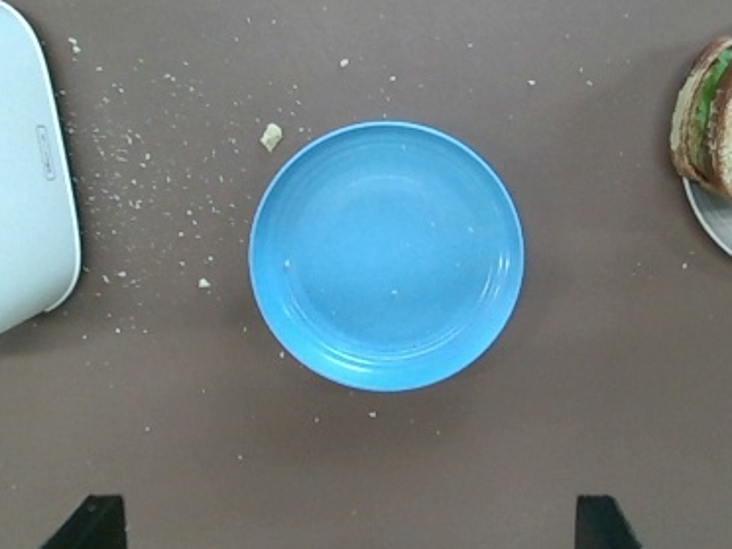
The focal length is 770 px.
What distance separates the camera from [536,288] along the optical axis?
57.6cm

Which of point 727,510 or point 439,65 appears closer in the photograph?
point 439,65

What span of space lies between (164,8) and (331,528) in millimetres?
417

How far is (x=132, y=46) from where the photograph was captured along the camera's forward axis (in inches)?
21.52

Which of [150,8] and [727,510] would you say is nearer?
[150,8]

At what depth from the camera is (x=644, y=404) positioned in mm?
593

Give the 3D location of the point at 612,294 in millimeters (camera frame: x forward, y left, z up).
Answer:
(575, -189, -15)

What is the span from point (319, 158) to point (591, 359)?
0.258m

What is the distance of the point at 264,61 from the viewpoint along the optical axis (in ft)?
1.792

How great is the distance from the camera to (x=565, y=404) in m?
0.595

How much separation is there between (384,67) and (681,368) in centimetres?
32.4

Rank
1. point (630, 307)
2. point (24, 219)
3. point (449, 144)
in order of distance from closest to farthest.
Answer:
1. point (24, 219)
2. point (449, 144)
3. point (630, 307)

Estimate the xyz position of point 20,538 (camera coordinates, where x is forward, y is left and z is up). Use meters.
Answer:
(0.632, 0.274, -0.209)

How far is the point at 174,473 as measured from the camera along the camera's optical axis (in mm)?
617

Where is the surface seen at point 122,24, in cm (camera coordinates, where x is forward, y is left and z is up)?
(54.3, 17.4, 18.0)

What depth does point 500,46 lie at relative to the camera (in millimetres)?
538

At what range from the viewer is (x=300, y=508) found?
62.1cm

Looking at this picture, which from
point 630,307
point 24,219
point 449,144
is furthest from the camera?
point 630,307

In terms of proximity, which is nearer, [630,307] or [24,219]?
[24,219]

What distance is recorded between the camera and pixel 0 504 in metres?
0.627

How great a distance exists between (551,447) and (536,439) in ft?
0.047

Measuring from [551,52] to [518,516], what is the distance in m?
0.363

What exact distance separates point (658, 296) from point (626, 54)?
0.603ft
